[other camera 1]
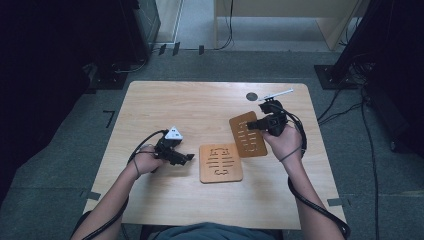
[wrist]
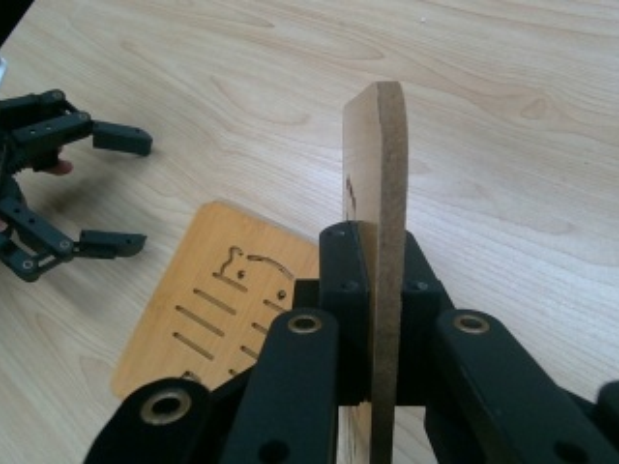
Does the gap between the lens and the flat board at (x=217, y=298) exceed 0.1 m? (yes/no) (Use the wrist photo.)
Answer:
yes
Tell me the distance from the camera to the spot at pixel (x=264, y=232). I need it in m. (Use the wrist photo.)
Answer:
Depth: 0.27 m.
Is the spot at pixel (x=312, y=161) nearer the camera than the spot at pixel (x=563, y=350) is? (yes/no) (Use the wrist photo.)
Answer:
no
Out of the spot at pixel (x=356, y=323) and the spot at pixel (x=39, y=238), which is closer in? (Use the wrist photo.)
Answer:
The spot at pixel (x=356, y=323), by the look of it.
